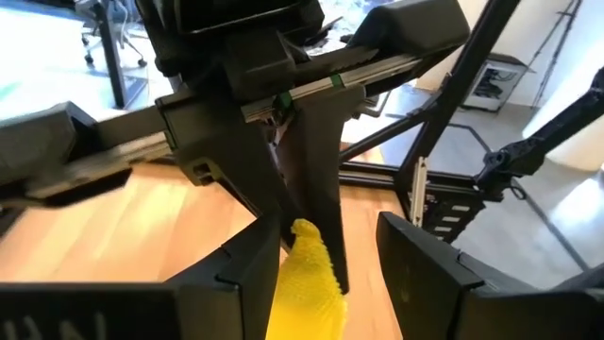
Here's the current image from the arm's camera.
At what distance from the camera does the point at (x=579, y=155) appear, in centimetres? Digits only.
243.7

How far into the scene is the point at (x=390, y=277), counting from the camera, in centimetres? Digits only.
9.1

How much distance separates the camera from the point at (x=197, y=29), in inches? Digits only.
3.9

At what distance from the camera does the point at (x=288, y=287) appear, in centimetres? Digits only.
10.9

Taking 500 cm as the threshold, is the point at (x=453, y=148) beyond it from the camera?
No

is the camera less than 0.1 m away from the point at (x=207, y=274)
Yes

